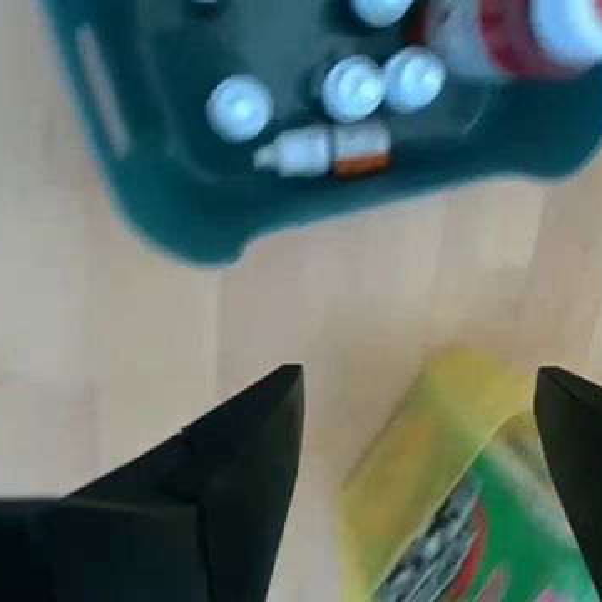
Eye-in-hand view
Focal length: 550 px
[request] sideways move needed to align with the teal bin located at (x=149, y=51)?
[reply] Around 0.086m to the left.
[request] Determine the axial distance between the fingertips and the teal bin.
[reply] That'd be 0.103m.
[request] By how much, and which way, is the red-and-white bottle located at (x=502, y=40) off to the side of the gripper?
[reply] Close to 0.024m to the right.
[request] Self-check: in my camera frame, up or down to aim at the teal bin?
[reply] Head up to aim at the teal bin.
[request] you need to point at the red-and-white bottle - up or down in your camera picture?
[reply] It has to go up to point at the red-and-white bottle.
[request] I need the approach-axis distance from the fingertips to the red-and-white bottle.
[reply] About 0.066m along the axis.
